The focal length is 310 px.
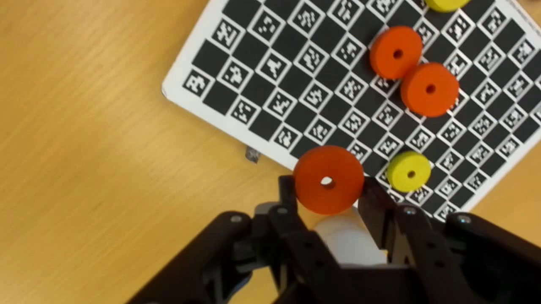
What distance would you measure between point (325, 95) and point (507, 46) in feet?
0.483

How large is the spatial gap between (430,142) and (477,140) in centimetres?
4.4

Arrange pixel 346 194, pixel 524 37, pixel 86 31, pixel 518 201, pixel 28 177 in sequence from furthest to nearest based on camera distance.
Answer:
pixel 518 201 → pixel 28 177 → pixel 524 37 → pixel 86 31 → pixel 346 194

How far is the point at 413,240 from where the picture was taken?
0.325 feet

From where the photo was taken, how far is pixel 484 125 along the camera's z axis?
0.876ft

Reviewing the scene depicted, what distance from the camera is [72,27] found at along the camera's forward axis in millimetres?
215

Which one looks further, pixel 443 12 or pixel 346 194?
pixel 443 12

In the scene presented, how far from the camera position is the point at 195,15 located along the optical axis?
219mm

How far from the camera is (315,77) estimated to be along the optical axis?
0.231m

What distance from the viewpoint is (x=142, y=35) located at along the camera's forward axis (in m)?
0.221

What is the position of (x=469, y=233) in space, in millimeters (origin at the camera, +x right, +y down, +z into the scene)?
(71, 28, 111)

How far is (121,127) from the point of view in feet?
0.819

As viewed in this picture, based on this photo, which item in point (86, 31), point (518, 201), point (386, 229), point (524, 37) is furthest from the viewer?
point (518, 201)

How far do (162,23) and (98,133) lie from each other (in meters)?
0.103

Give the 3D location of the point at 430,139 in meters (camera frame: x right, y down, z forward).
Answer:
(0.136, -0.013, 0.265)

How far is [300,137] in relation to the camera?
0.813 ft

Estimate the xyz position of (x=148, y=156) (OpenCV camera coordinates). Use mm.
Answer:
(-104, 2, 264)

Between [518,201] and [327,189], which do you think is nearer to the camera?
[327,189]

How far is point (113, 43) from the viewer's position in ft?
0.729

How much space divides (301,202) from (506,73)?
212 millimetres

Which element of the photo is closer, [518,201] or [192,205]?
[192,205]

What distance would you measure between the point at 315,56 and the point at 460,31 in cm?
11.2

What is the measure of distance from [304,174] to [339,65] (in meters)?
0.105
